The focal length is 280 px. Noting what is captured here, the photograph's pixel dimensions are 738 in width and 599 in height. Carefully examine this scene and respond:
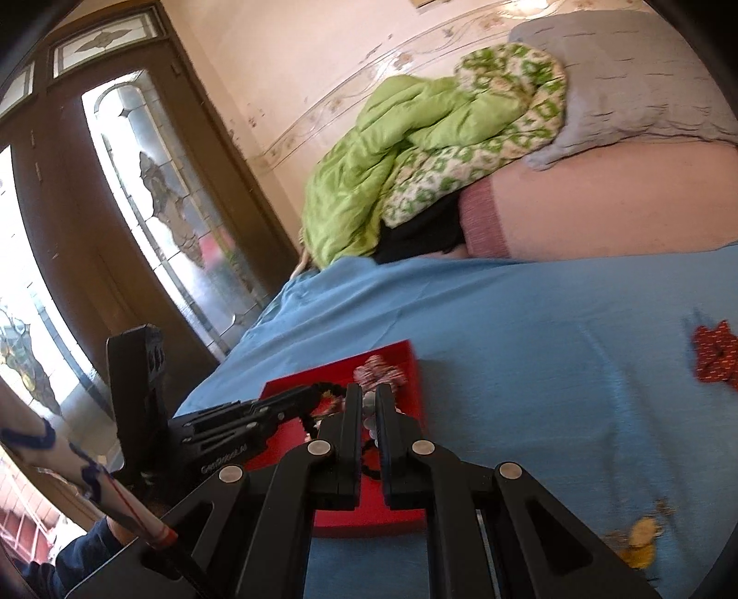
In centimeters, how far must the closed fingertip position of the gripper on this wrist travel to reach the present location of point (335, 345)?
36.2

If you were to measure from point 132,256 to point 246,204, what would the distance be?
537mm

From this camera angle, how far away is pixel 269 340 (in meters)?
0.590

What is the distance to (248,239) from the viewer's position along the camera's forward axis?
43.33 inches

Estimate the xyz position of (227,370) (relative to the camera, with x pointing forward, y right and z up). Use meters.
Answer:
(0.575, -0.306, -0.120)

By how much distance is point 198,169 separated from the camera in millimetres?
909

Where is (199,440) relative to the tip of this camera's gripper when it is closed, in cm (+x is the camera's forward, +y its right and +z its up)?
(1.7, -10.7, -4.3)

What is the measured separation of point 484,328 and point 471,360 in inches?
2.35

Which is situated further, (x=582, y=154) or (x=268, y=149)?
(x=268, y=149)

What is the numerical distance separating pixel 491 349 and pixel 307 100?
40.60 inches

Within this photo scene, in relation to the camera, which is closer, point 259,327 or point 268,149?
point 259,327

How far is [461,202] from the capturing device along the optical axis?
1.767 ft

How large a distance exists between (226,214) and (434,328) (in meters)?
1.011

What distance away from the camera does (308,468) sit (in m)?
0.068

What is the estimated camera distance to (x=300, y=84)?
758mm

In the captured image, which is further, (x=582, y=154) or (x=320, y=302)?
(x=320, y=302)

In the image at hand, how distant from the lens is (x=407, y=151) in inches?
23.25

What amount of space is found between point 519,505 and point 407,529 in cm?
17.3

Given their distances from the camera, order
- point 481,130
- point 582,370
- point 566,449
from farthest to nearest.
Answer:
1. point 481,130
2. point 582,370
3. point 566,449

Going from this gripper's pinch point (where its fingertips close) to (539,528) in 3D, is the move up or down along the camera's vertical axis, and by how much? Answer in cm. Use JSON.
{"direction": "down", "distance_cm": 1.8}

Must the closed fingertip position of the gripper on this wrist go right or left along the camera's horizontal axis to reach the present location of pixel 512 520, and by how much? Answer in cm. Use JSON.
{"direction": "right", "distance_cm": 3.3}

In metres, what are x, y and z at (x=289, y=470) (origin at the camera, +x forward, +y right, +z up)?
(0.066, -0.020, -0.041)

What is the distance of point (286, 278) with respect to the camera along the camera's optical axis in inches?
48.78

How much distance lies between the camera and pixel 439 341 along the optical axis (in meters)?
0.385

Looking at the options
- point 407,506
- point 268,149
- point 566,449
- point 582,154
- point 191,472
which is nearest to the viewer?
point 407,506

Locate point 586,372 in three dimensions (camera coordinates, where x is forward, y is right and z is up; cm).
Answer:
(21.9, 22.6, -5.6)

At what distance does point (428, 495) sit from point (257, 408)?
0.560 ft
